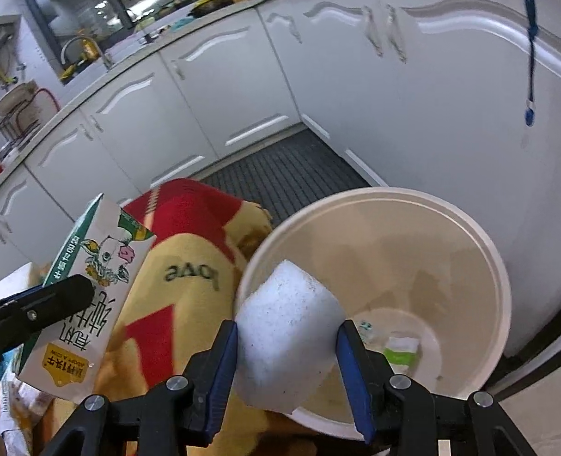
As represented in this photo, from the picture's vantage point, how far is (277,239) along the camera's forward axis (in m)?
0.325

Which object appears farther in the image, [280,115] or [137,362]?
[280,115]

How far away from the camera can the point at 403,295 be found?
41.6 cm

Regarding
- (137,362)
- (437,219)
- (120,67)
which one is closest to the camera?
(137,362)

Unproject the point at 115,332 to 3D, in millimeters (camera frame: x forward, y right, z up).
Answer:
(215, -151, -91)

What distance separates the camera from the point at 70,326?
0.363 ft

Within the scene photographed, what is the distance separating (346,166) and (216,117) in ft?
2.166

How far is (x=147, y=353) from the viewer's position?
0.188m

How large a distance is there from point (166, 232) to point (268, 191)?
2.974ft

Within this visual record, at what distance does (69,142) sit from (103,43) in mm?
789

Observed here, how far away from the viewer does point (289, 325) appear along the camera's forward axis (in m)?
0.097

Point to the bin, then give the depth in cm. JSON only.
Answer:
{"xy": [497, 271], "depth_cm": 20.0}

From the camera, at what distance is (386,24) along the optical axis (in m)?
0.379

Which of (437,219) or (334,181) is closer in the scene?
(437,219)

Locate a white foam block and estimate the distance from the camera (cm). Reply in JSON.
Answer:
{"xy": [287, 331], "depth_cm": 9.7}

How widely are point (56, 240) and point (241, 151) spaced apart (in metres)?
1.084

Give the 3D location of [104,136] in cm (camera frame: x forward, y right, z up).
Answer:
(113.9, -84.0, 46.3)

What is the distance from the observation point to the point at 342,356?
3.82 inches

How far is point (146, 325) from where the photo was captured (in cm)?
20.9
